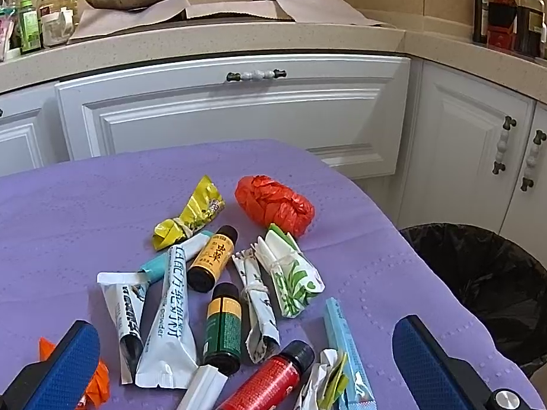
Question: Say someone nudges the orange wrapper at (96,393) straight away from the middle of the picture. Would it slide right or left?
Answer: Left.

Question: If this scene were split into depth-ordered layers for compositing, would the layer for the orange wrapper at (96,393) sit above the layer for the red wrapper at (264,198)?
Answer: Yes.

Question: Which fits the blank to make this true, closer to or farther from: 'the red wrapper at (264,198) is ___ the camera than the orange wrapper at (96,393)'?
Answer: Farther from.

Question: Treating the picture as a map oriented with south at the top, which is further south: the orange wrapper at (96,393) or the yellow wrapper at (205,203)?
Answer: The yellow wrapper.

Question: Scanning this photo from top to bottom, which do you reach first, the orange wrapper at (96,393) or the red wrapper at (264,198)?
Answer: The red wrapper.

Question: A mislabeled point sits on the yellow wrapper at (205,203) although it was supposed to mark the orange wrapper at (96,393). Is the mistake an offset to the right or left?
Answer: Right.

